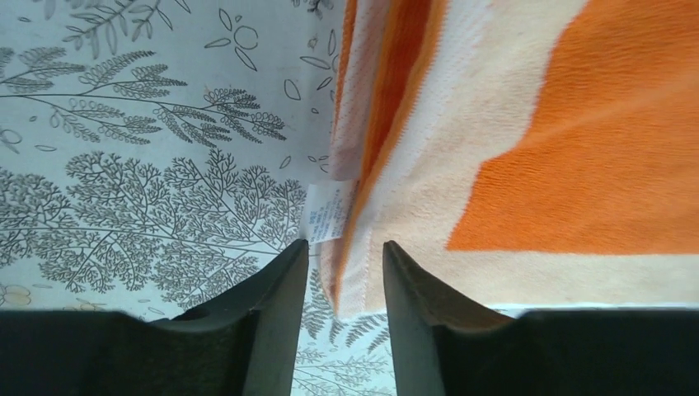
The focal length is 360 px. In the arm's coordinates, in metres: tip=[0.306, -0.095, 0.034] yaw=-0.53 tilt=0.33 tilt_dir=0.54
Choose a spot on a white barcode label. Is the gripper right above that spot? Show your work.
White barcode label: pixel (328, 194)
Where the gripper would land: (338, 215)
Gap right in the image ≈ -0.004 m
Gap up in the image ≈ 0.011 m
Image right, in the arm's axes = (cos(yaw), sin(yaw)) = (cos(-0.53), sin(-0.53)) = (0.863, -0.506)
Image up, in the arm's axes = (-sin(yaw), cos(yaw)) = (0.506, 0.863)
Move = gap right × image right + gap up × image up = -0.004 × (0.863, -0.506) + 0.011 × (0.506, 0.863) = (0.002, 0.012) m
Target = tip + move = (0.306, -0.095) + (0.002, 0.012) = (0.308, -0.083) m
Distance to move = √(0.002² + 0.012²) = 0.012 m
Lined up (within 0.02 m)? 0.012 < 0.02, so yes
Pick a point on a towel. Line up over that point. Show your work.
Towel: pixel (530, 172)
Where the gripper would land: (338, 215)
Gap right in the image ≈ 0.084 m
Gap up in the image ≈ 0.024 m
Image right, in the arm's axes = (cos(yaw), sin(yaw)) = (cos(-0.53), sin(-0.53)) = (0.863, -0.506)
Image up, in the arm's axes = (-sin(yaw), cos(yaw)) = (0.506, 0.863)
Move = gap right × image right + gap up × image up = 0.084 × (0.863, -0.506) + 0.024 × (0.506, 0.863) = (0.085, -0.022) m
Target = tip + move = (0.306, -0.095) + (0.085, -0.022) = (0.391, -0.117) m
Distance to move = √(0.085² + (-0.022)²) = 0.088 m
Lined up before the move (within 0.02 m)? 0.088 ≥ 0.02, so no
